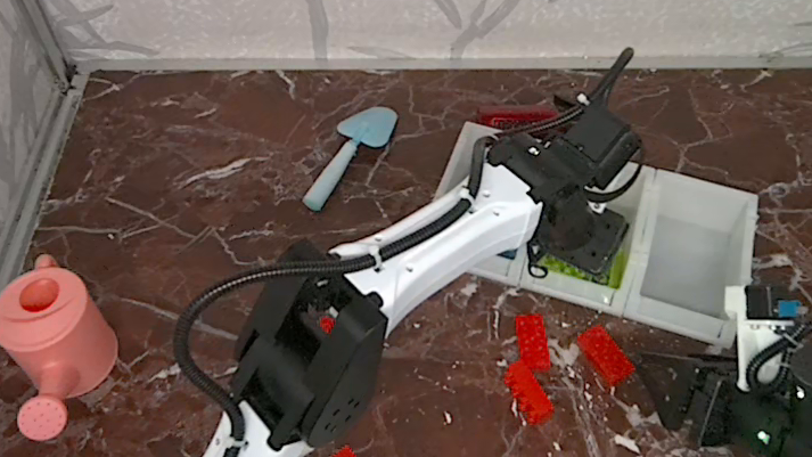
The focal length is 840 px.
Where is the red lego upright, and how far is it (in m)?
(534, 351), 0.929 m
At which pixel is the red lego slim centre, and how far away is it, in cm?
(526, 389), 89.4 cm
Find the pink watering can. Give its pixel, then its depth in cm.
(48, 315), 85.0 cm
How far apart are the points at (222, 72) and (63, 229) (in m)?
0.319
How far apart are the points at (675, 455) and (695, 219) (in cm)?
27.6
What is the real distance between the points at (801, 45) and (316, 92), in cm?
72.6
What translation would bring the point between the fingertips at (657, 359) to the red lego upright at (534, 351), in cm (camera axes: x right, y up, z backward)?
-10.5, -2.0, -11.1
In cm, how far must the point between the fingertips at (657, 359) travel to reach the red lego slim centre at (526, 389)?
15.0
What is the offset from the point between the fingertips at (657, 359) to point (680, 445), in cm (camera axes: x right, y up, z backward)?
4.1, -10.6, -6.3
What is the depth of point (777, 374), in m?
0.709
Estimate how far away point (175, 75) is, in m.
1.229
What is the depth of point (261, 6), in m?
1.194
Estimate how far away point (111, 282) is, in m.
1.007
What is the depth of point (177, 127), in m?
1.162
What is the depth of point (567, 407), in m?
0.909
